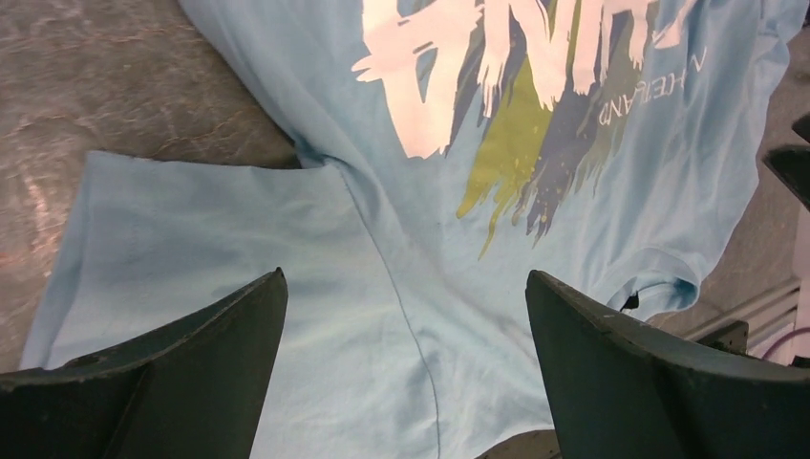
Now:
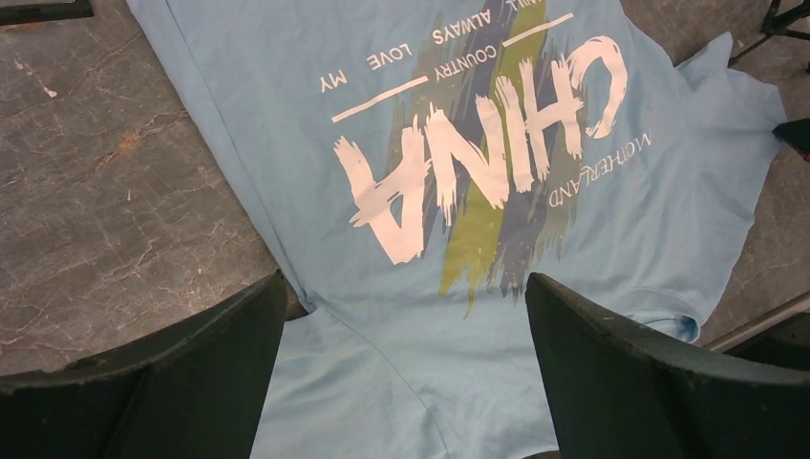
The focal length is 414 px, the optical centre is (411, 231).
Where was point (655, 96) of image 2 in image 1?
[724, 15]
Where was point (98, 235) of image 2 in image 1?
out of view
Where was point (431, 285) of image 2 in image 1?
[450, 200]
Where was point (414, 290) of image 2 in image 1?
[427, 203]
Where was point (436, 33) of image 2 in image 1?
out of view
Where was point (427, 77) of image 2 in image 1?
out of view
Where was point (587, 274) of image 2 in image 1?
[614, 220]
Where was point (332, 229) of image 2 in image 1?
[322, 75]
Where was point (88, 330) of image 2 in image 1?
out of view
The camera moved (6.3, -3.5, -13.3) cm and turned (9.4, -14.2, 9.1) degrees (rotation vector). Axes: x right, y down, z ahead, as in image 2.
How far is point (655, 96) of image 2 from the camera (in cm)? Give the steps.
Match in image 1: (724, 15)
Lens distortion: small
Without the rotation = (724, 15) rotated by (-9.4, 14.2, -9.1) degrees = (840, -5)
Disparity in x = 840 − 655 = 185 px
Pixels from centre = 840 − 411 = 429 px
Depth = (focal length × move right − pixels from centre × move ahead) ÷ disparity = (414 × 6.3 − 429 × (-13.3)) ÷ 185 = (2608.2 − (-5705.7)) ÷ 185 = 8313.9 ÷ 185 = 44.9 cm
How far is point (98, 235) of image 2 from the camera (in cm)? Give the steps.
Match in image 1: out of view, so can't triangulate
Depth by eye ≈ 28.7 cm
